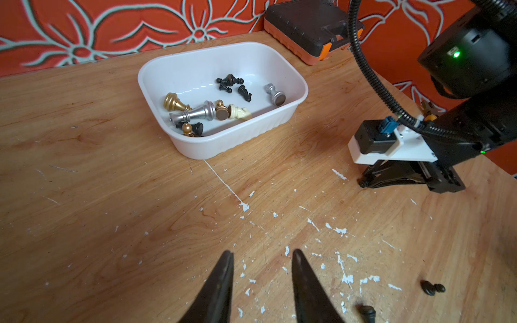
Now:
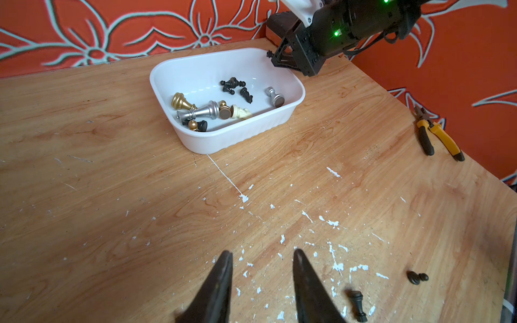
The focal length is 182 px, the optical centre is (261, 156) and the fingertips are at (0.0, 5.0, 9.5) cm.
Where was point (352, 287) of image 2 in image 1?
[363, 301]
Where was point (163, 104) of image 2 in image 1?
[153, 106]
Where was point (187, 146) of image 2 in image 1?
[181, 151]
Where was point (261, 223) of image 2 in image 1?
[264, 233]
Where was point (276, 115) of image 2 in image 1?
[278, 114]
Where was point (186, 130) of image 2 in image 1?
[179, 135]
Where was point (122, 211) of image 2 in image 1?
[110, 227]
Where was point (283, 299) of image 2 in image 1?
[289, 319]
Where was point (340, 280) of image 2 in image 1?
[350, 293]
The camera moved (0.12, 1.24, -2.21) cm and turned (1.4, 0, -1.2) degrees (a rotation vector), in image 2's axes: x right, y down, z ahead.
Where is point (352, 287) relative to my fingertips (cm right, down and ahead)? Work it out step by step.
In image 1: (363, 301)
Lens distortion: small
Without the rotation = (363, 301) rotated by (-1.4, 0, 1.2) degrees = (362, 311)
Parallax in y = 311 - 287 = 24 px
Pixels from centre = 311 - 156 = 155 px
Depth = (focal length · move down - pixels from centre · move ahead) / parallax = (182 · 1.24 - 155 · (-2.21)) / 24 = (225.68 - (-342.55)) / 24 = 568.23 / 24 = 23.7 cm
Right of the camera ≈ 11.8 cm
Down from the camera ≈ 16.1 cm
From the fingertips = (right, down, depth) - fingertips = (11.8, 16.1, 23.7) - (0.0, 5.0, 9.5) = (11.8, 11.1, 14.2) cm
Between the fingers? no
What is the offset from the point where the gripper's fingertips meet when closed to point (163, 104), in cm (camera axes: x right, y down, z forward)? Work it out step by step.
In image 1: (153, 106)
Lens distortion: small
Without the rotation = (153, 106) rotated by (-1.4, 0, 1.2) degrees = (155, 109)
Parallax in x = 155 - 163 = -8 px, too small to triangulate
Depth by eye ≈ 24.8 cm
Right of the camera ≈ -13.4 cm
Down from the camera ≈ -6.6 cm
From the fingertips = (right, down, depth) - fingertips = (-13.4, -6.6, 24.8) - (0.0, 5.0, 9.5) = (-13.4, -11.6, 15.3) cm
Between the fingers? no
